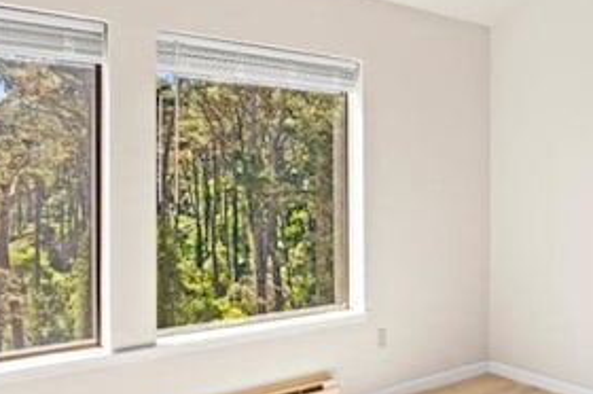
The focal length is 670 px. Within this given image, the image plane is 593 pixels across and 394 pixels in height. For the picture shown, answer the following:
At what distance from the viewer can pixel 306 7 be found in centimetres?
375

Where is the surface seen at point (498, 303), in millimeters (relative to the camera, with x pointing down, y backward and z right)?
(734, -4464, 1393)

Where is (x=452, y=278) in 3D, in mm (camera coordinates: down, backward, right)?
(539, -4352, 1039)

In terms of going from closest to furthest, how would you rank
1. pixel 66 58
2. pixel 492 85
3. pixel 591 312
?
pixel 66 58 → pixel 591 312 → pixel 492 85

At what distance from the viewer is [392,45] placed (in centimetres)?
408

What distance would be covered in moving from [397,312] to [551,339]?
3.28ft

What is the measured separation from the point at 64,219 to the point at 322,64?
157 cm

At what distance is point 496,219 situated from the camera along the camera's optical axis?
14.6 feet

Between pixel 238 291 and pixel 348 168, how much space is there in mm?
967

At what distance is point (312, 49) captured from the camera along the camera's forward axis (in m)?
3.78

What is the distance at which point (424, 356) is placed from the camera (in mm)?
4246

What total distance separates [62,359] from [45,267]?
0.42 m

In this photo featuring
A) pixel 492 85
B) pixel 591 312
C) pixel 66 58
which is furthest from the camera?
pixel 492 85

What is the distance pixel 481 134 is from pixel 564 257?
40.3 inches

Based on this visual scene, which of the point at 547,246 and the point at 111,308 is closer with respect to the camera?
the point at 111,308

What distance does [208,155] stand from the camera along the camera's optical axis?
3680 millimetres

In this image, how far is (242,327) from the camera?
3.72 metres

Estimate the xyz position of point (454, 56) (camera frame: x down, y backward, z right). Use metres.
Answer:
(-0.93, -4.33, 1.05)

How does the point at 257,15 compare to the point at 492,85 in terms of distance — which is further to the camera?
the point at 492,85

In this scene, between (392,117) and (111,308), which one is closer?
(111,308)

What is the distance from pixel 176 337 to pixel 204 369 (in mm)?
209

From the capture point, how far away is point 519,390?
13.4 ft

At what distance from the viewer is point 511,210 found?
4.34 m
